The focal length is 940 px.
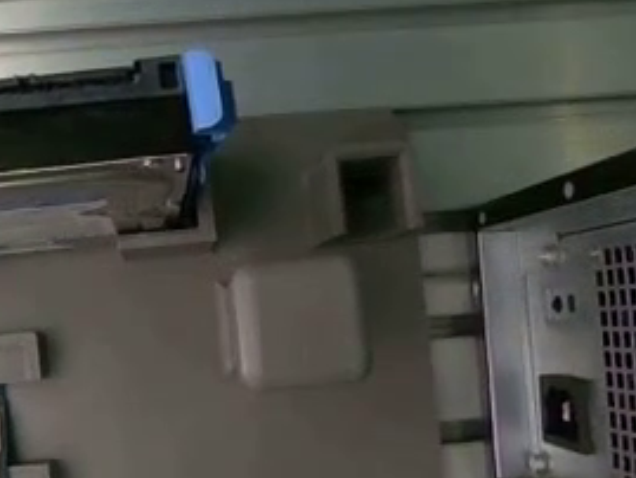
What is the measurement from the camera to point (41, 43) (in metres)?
0.350

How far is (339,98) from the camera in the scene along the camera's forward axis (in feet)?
1.208

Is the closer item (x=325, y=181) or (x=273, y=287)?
(x=273, y=287)

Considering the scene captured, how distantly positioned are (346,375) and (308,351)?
0.010m

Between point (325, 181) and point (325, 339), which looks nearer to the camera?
point (325, 339)

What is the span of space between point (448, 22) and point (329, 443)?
0.550 ft

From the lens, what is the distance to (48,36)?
351mm

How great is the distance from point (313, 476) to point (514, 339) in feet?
0.293

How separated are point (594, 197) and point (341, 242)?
0.104 meters

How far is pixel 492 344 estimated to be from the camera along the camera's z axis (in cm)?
36.1

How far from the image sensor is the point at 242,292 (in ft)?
0.692

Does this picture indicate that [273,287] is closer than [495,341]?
Yes

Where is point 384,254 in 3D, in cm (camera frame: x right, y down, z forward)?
(2.4, 0.6, 36.0)

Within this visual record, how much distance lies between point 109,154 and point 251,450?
0.177 m

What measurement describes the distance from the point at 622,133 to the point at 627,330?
12.1cm

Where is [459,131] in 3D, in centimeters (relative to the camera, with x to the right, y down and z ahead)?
(5.3, -4.1, 37.5)

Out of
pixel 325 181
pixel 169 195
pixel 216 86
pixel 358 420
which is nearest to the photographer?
pixel 216 86

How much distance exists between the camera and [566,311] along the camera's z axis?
33.0cm

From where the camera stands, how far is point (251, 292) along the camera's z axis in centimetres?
21.0

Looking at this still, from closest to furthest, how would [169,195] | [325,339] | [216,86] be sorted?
[216,86] → [325,339] → [169,195]

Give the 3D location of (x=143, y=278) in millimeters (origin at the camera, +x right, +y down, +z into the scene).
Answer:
(-65, 14, 341)

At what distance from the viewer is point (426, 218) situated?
0.370 metres

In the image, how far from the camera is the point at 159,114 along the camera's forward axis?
19.9 centimetres
